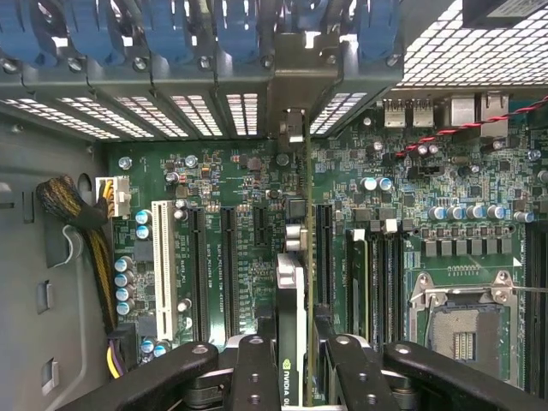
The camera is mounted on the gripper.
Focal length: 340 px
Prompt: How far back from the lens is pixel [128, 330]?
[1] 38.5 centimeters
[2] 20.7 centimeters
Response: [2]

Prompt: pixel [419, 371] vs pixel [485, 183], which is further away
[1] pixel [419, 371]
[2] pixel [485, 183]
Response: [2]

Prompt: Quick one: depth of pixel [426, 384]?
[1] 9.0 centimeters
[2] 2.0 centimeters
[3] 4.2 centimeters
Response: [1]

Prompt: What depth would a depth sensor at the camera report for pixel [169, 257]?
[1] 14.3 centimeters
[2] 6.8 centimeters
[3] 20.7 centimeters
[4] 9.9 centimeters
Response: [3]

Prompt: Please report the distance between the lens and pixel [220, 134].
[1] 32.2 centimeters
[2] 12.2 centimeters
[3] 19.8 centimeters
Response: [3]

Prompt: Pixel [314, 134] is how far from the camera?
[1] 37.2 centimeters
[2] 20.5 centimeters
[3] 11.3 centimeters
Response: [2]

